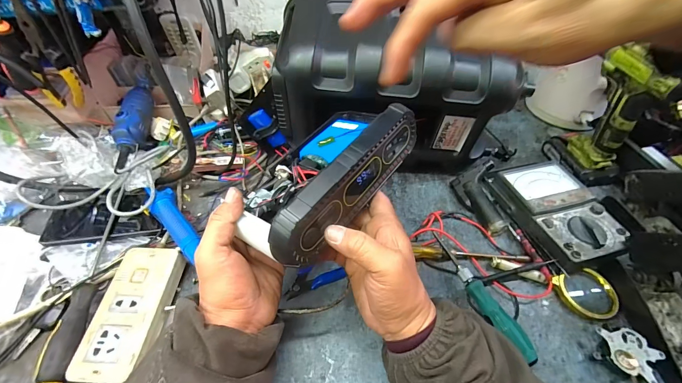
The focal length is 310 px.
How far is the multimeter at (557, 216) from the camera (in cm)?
46.4
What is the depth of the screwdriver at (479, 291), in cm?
38.5
